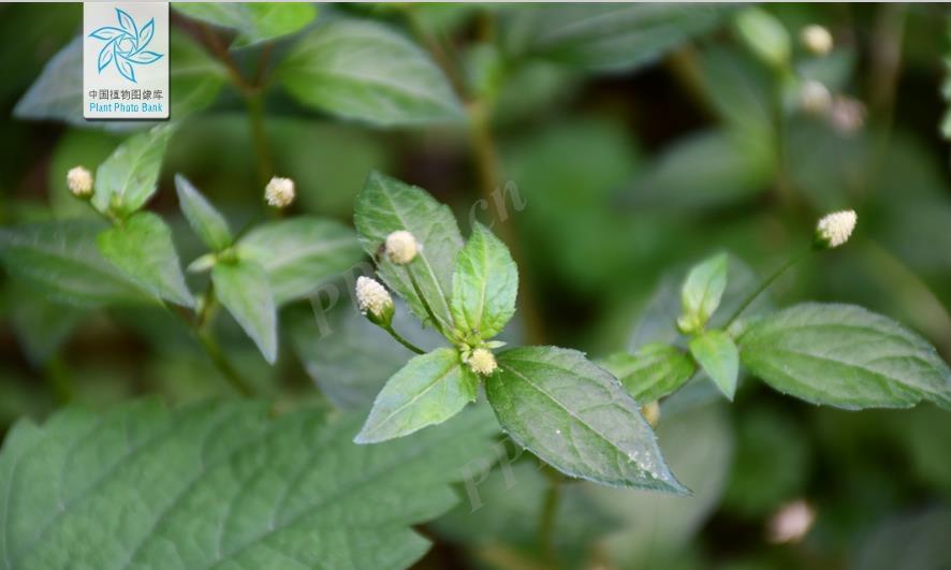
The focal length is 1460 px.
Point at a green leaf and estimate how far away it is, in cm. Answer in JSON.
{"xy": [575, 418], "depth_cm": 30.4}
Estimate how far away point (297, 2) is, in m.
0.361
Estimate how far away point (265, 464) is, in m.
0.359
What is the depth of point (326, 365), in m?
0.379
